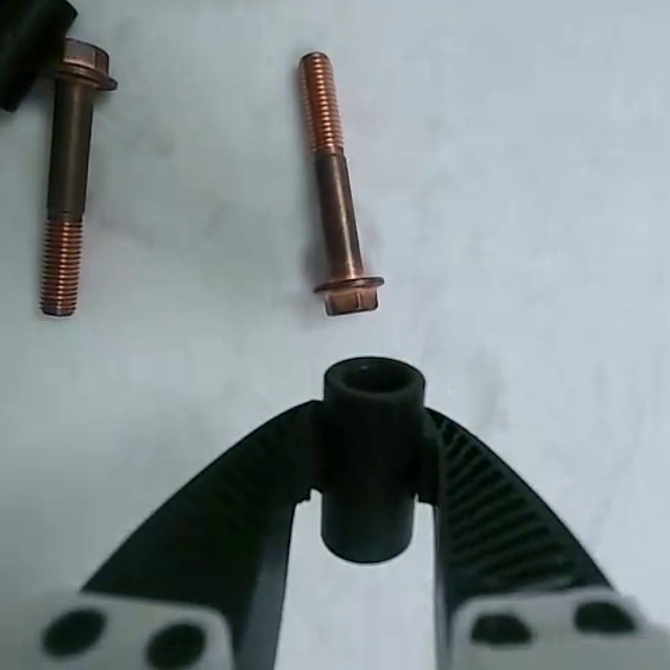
the black sleeve at [371, 489] width	2.1 centimeters.
length (the black sleeve at [371, 489])	4.4 centimeters.
distance from the loose bolt at [337, 182] to the black sleeve at [371, 489]	9.3 centimeters.
